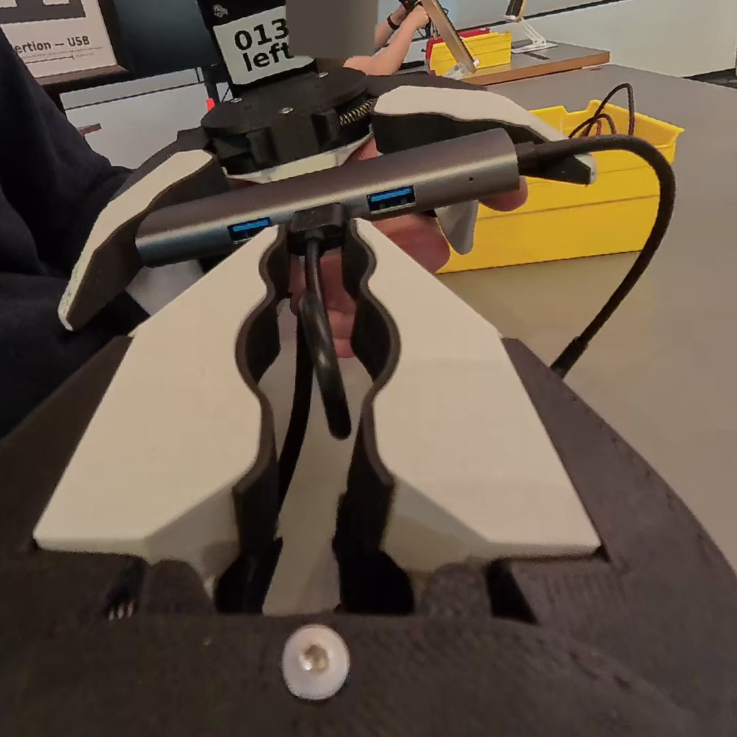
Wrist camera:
which one closer to camera, the black USB plug near (x=316, y=217) or the surface at (x=576, y=224)? Tell me briefly.
The black USB plug near (x=316, y=217), I think.
which one closer to camera, the surface at (x=667, y=20) or the surface at (x=734, y=236)? Tell me briefly.
The surface at (x=734, y=236), I think.
which one closer to camera, the surface at (x=43, y=36) or the surface at (x=481, y=215)? Tell me briefly.
The surface at (x=481, y=215), I think.
which one closer to camera, the surface at (x=687, y=526) or the surface at (x=372, y=594)? Tell me briefly.
The surface at (x=687, y=526), I think.
